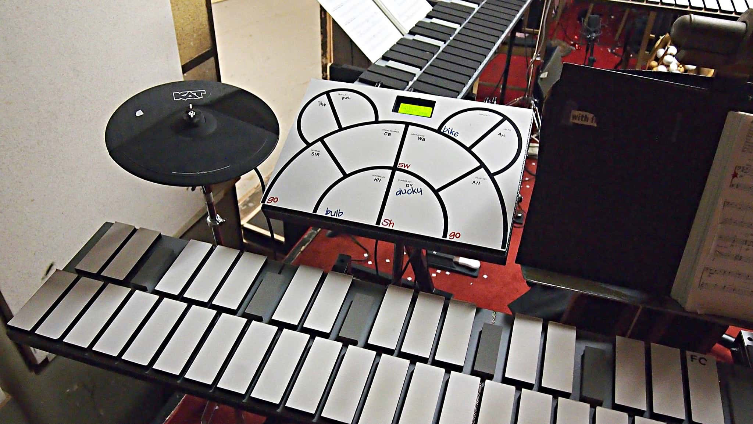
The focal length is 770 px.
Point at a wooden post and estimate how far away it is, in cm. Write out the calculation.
Pixel: (645, 40)
Opposite edges: (638, 68), (653, 11)
Apparent size = √((653 − 638)² + (68 − 11)²) = 59 px
Actual size ≈ 20.9 cm
Distance from the camera = focal length × actual size ÷ apparent size = 770 × 20.9 ÷ 59 = 272.8 cm
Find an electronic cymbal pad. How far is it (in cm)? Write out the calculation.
Pixel: (192, 133)
Opposite edges: (104, 138), (278, 129)
Apparent size = √((278 − 104)² + (138 − 129)²) = 174 px
Actual size ≈ 30.4 cm
Distance from the camera = focal length × actual size ÷ apparent size = 770 × 30.4 ÷ 174 = 134.5 cm
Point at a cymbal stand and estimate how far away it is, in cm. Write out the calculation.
Pixel: (212, 215)
Opposite edges: (206, 185), (220, 245)
Apparent size = √((220 − 206)² + (245 − 185)²) = 62 px
Actual size ≈ 11.7 cm
Distance from the camera = focal length × actual size ÷ apparent size = 770 × 11.7 ÷ 62 = 145.3 cm
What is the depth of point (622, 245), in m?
1.294
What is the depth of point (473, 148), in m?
1.441
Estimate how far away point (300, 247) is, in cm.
226.0
